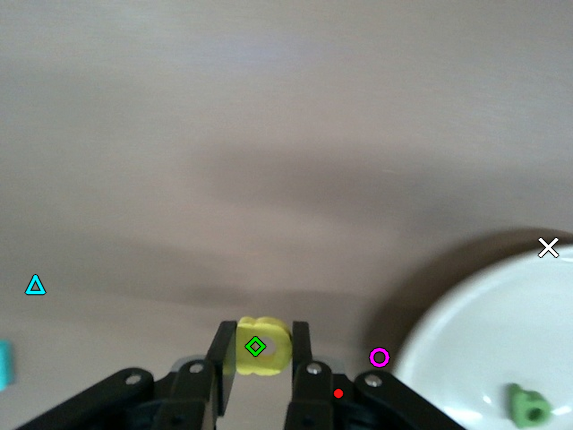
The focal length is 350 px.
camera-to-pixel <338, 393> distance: 11.0 cm
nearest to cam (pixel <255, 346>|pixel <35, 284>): pixel <255, 346>
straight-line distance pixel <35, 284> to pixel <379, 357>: 21.9 cm
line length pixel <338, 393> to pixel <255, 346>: 5.0 cm
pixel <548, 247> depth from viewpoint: 20.2 cm
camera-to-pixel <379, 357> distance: 22.5 cm
